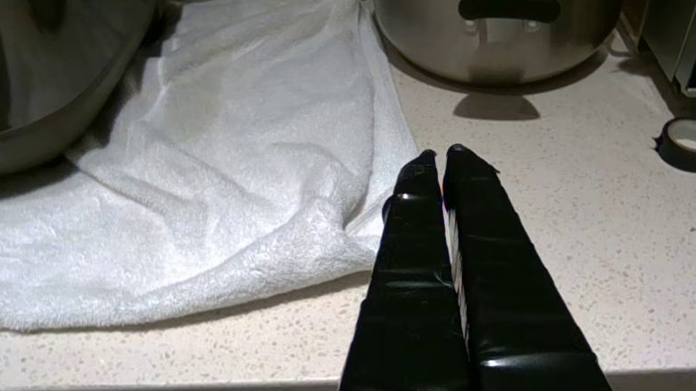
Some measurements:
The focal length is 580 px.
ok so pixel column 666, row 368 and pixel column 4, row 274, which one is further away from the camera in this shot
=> pixel column 4, row 274
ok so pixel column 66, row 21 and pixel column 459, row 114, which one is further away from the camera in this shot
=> pixel column 459, row 114
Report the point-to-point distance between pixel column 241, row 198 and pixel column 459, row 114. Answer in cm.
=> about 20.5 cm
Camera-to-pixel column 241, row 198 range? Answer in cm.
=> about 44.5 cm
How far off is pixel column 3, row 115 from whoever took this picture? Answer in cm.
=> about 40.9 cm
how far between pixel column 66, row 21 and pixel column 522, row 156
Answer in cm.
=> about 35.8 cm
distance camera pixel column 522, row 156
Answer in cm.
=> about 46.7 cm
